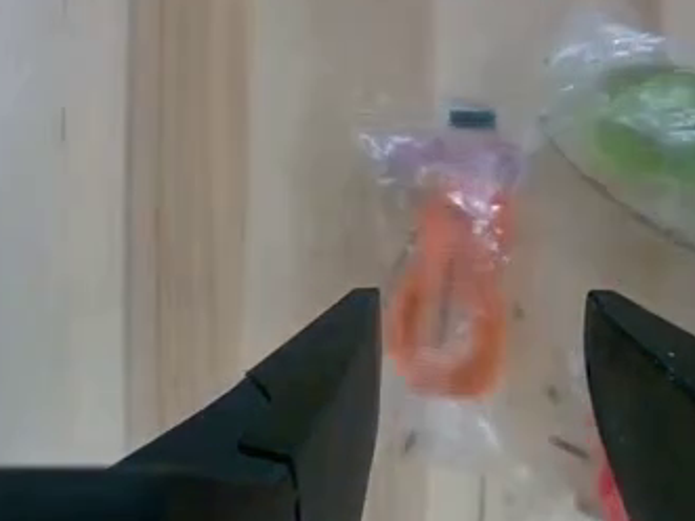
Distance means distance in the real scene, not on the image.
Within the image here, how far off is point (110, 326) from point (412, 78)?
0.305 feet

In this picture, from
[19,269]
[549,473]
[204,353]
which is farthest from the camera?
[19,269]

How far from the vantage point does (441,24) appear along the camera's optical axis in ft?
0.456

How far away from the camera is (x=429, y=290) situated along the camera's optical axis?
0.141 meters

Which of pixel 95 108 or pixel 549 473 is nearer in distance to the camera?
pixel 549 473

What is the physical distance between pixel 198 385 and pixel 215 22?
0.084m

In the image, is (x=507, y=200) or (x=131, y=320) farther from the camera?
(x=131, y=320)

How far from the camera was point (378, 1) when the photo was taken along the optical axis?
0.144 meters

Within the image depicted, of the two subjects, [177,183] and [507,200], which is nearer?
[507,200]

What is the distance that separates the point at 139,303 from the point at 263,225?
3.7 cm

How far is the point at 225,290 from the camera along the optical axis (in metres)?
0.160

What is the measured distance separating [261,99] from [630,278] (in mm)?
89

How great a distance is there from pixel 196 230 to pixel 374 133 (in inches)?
1.90

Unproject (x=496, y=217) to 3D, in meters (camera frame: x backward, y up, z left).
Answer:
(-0.135, 0.009, -0.030)

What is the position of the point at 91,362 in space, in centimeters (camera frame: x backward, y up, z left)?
(-17.5, -2.4, 6.1)

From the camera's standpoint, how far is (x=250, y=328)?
158 millimetres

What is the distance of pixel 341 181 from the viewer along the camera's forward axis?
14.9 cm

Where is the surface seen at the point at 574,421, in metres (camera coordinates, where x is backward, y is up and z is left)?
(-0.130, -0.031, -0.044)

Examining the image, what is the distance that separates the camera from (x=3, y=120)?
0.606ft

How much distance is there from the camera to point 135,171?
0.169 m

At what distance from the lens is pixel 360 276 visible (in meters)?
0.147

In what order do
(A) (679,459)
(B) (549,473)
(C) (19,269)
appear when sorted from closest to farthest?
(A) (679,459) < (B) (549,473) < (C) (19,269)
